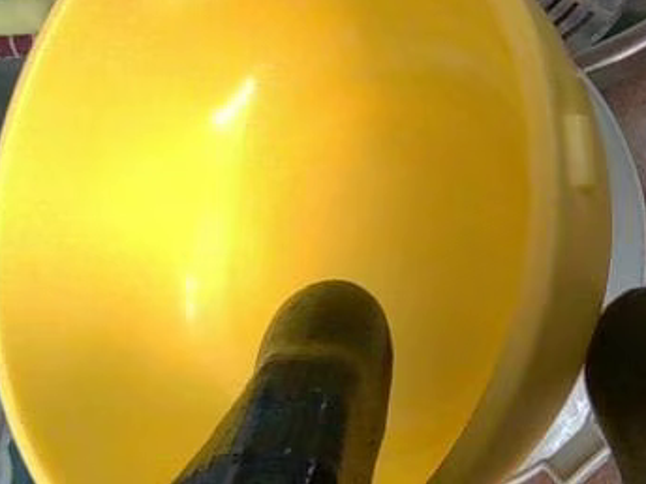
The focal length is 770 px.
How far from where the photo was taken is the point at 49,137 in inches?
6.24

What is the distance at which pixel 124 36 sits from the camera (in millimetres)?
163

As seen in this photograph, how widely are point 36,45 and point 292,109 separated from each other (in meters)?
0.050

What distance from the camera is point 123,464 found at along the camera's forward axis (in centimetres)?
15.2

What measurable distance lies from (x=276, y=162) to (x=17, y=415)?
0.072 meters

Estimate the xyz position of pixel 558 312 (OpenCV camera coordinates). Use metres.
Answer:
(0.026, 0.008, 0.081)

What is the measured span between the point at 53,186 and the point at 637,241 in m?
0.118

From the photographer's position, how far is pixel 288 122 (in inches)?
6.62

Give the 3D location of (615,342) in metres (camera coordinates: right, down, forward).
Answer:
(0.034, 0.012, 0.085)

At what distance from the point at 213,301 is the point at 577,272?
0.347 feet

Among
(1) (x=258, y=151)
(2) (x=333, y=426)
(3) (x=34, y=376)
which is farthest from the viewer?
(1) (x=258, y=151)

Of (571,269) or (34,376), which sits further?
(34,376)

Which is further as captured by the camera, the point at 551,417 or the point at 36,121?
the point at 36,121

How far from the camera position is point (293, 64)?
163 mm

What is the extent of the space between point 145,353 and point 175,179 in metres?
0.039

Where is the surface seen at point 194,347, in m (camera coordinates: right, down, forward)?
(-0.028, 0.023, 0.172)

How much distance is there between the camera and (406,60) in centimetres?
14.5

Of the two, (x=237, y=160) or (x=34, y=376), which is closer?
(x=34, y=376)

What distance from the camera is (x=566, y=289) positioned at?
82mm

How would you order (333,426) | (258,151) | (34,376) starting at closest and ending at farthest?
(333,426)
(34,376)
(258,151)

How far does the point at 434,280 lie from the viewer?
5.58 inches

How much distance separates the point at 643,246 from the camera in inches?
5.71

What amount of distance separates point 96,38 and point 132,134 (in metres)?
0.021
